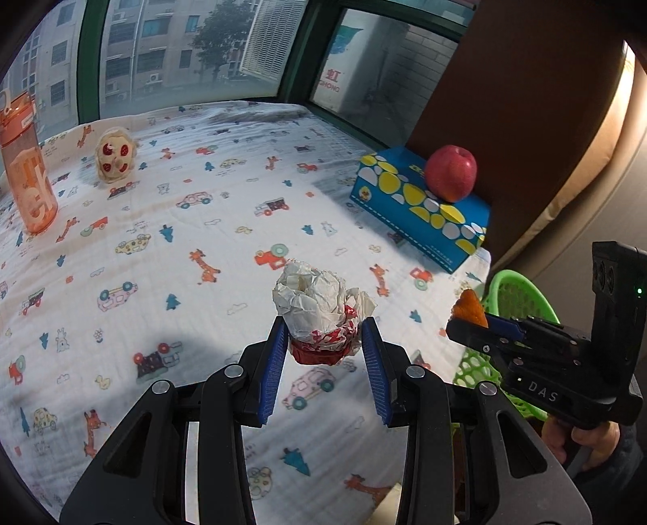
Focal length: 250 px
The photo places the spot at (129, 235) at a depth of 243 mm.
The photo places the spot at (467, 246) at a depth of 319 mm.
The photo places the spot at (505, 230) at a depth of 400 mm.
The photo places the spot at (326, 55) at a depth of 605 mm.
The photo places the spot at (244, 241) at a depth of 297 mm.
